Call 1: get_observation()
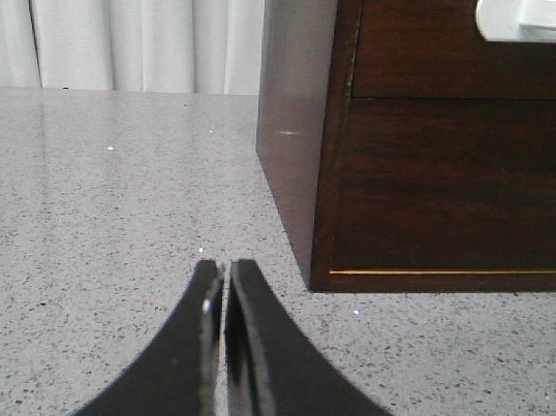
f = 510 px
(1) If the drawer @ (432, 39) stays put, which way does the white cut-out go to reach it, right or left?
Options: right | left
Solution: left
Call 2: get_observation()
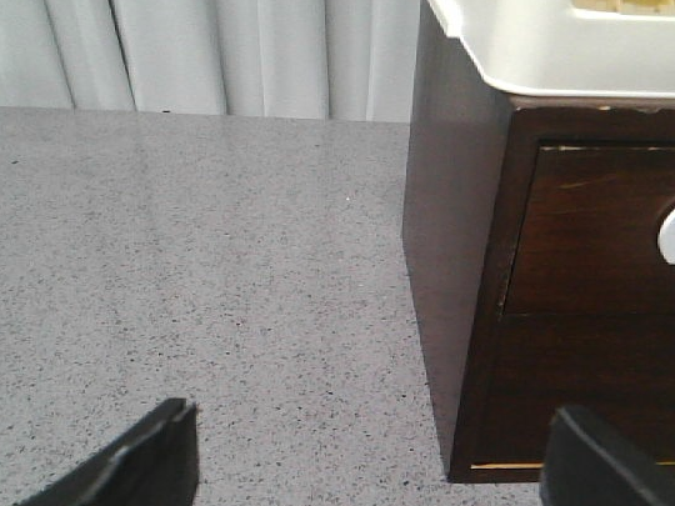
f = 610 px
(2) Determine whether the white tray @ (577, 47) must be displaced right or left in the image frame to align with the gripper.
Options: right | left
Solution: left
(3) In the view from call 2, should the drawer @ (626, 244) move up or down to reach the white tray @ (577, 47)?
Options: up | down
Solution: up
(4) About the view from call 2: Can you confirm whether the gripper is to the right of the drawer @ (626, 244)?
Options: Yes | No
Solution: No
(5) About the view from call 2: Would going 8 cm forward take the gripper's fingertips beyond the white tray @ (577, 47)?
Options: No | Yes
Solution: No
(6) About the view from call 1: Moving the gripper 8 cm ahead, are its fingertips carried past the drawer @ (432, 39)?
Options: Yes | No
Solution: No
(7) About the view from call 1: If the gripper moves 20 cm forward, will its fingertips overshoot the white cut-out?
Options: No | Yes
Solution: Yes
